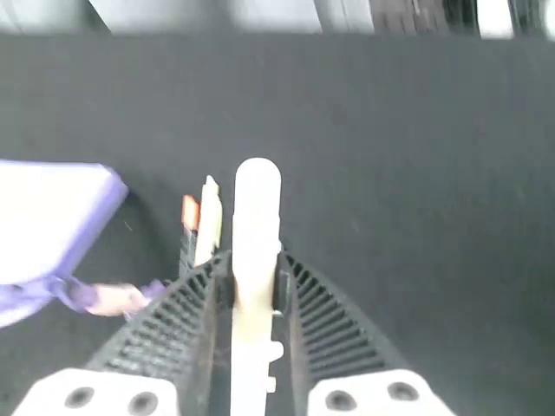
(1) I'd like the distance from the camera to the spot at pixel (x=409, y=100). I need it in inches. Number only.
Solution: 14.1
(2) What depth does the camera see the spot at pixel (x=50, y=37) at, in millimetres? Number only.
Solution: 455
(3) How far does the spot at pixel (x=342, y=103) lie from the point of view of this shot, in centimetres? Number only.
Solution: 36.9
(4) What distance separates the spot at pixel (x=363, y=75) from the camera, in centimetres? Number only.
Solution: 37.3
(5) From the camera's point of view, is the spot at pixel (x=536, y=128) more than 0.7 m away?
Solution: No.
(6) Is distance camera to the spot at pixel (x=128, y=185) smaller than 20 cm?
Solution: No.
